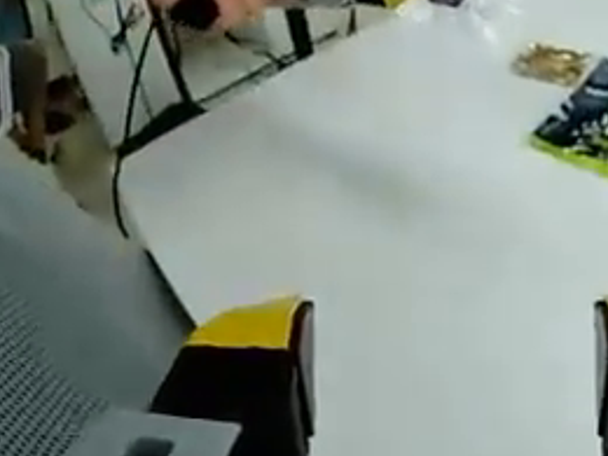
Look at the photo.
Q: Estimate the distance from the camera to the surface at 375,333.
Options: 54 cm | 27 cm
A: 27 cm
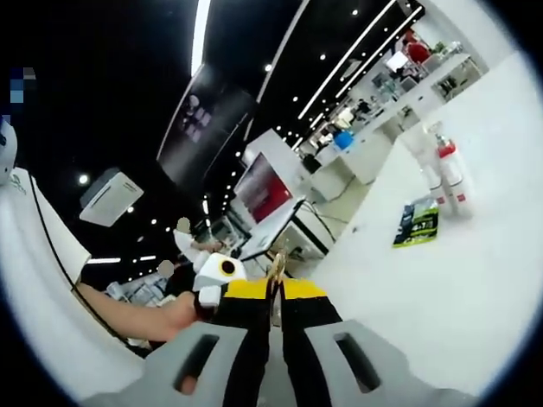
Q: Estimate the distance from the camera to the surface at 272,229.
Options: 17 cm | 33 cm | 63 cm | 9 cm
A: 63 cm
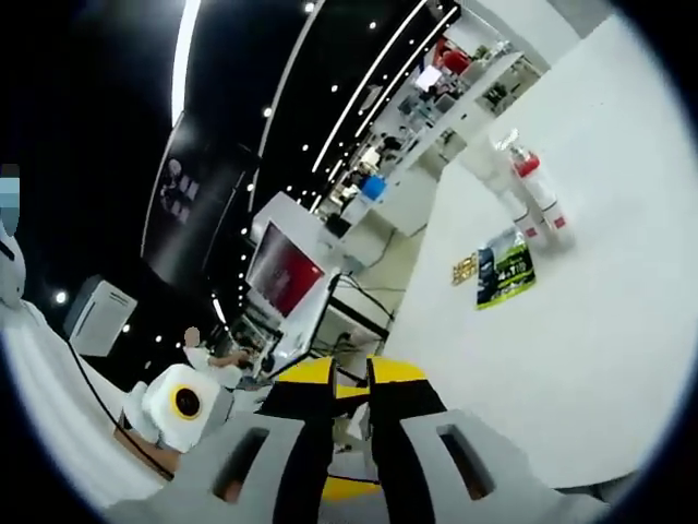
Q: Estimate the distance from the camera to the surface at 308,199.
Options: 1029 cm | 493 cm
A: 493 cm
